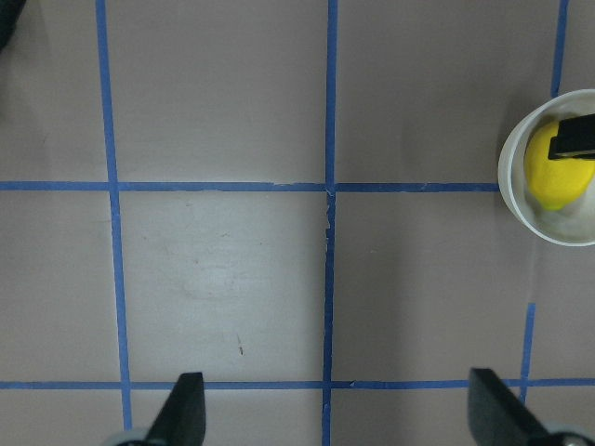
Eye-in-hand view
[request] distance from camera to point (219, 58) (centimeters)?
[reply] 45.4 cm
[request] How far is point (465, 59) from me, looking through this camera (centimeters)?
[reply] 45.9 cm
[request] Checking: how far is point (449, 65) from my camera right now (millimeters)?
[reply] 460 mm
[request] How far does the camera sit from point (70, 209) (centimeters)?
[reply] 47.8 cm
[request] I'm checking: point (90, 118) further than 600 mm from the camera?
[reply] No
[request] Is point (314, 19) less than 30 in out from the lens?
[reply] Yes
